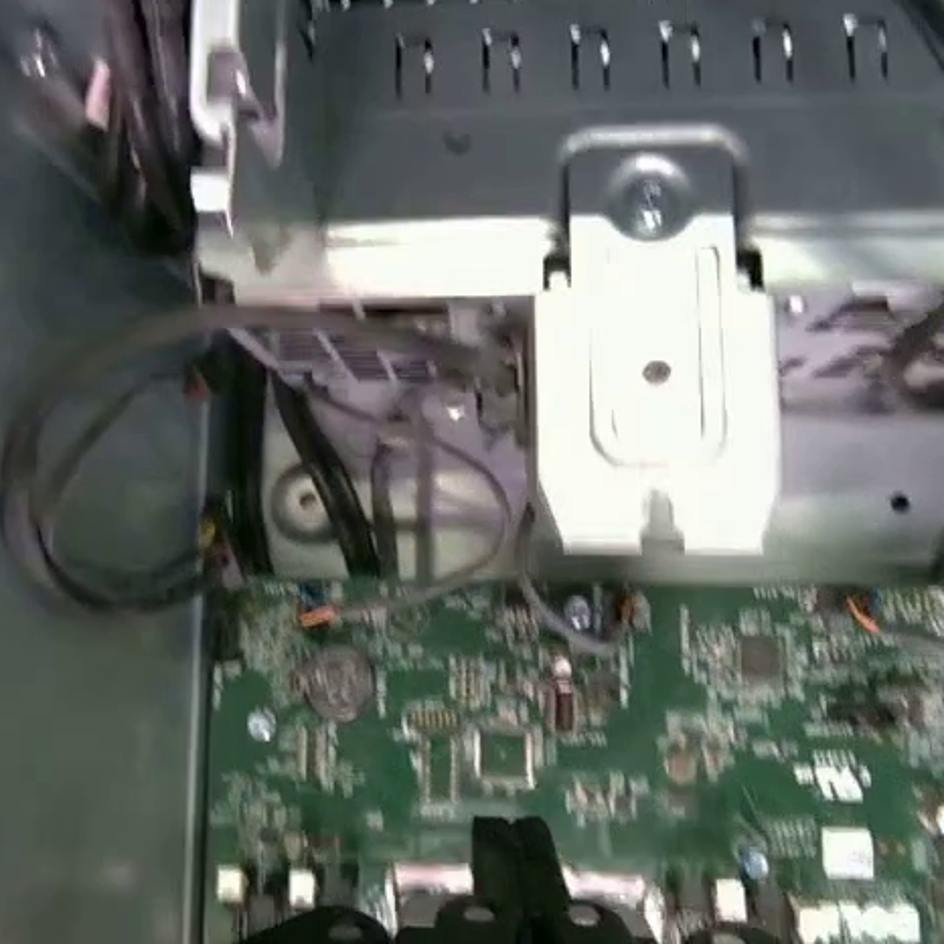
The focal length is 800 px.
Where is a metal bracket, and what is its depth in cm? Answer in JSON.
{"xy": [655, 341], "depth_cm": 16.1}
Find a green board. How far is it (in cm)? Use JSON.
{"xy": [748, 726], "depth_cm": 22.9}
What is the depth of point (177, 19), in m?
0.139
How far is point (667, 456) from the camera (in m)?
0.158
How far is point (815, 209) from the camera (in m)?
0.160
